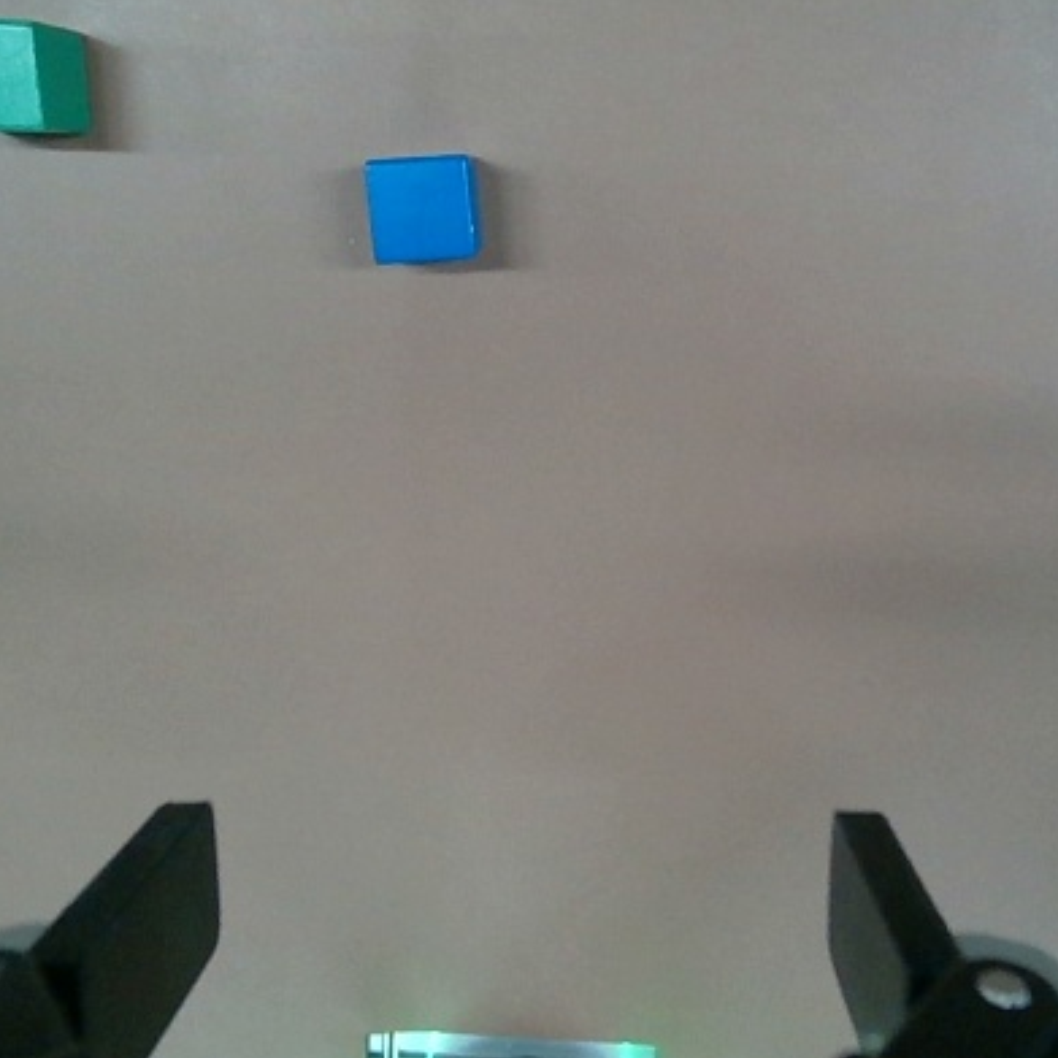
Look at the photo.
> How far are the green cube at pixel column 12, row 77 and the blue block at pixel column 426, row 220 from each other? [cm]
20.2
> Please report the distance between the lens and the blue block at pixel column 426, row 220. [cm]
51.6
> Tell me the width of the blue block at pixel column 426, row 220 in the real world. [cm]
5.4
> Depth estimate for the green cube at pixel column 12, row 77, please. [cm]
48.7
